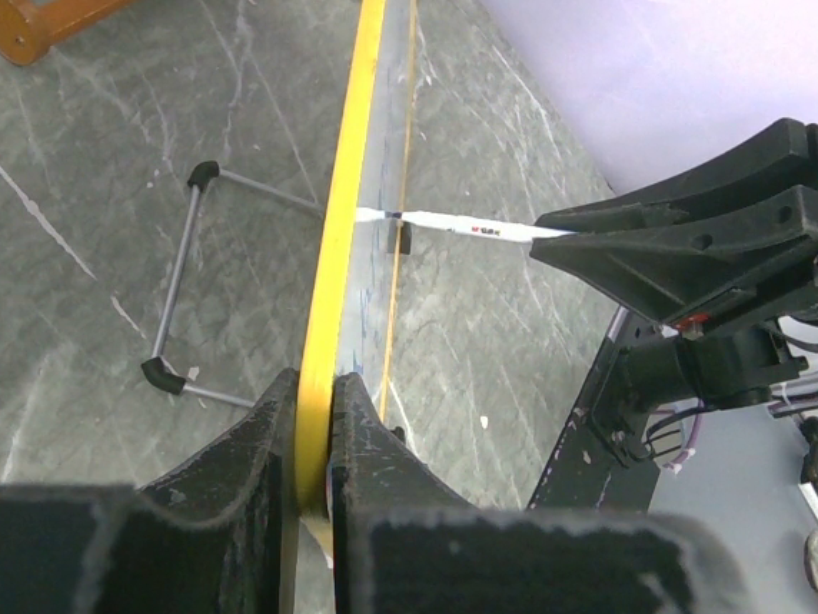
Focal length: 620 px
how far is the hand from the white marker at (518, 234) at the finger tips
Answer: 21.0 cm
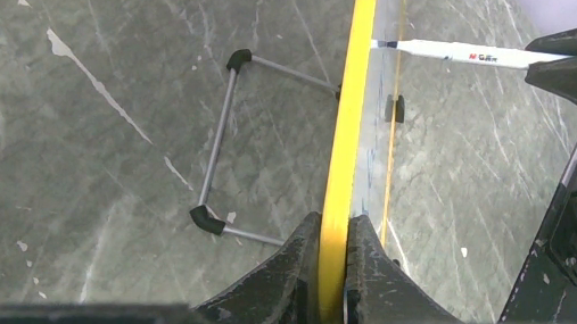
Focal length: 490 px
how far is the hand from the marker at the finger tips
Answer: 14.1 cm
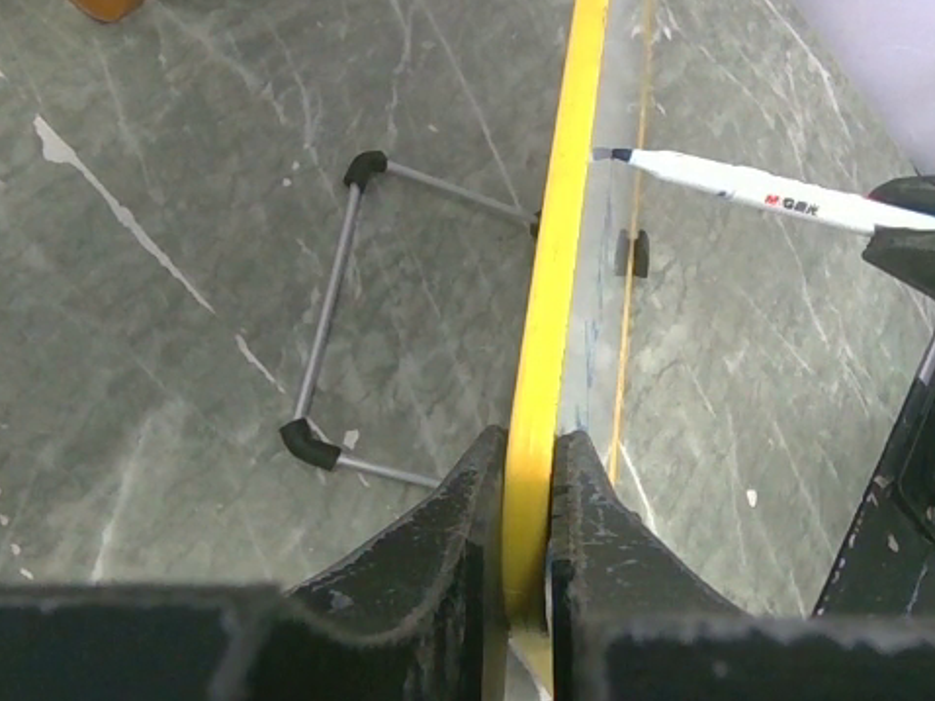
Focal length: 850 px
how far is the hand from the marker at the finger tips
Answer: 11.5 cm
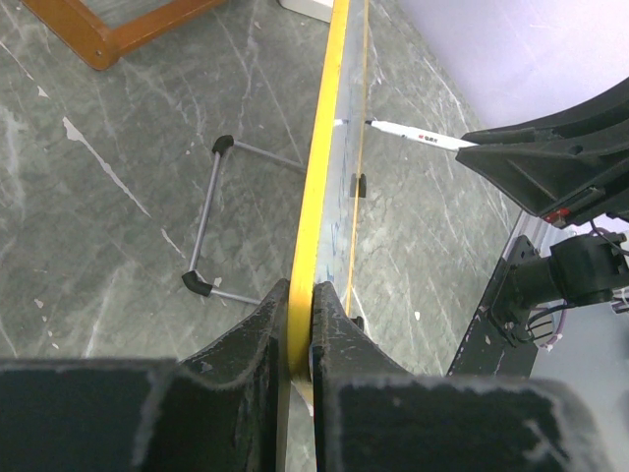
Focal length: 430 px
how far is the hand from the white marker at the finger tips
Answer: 22.5 cm
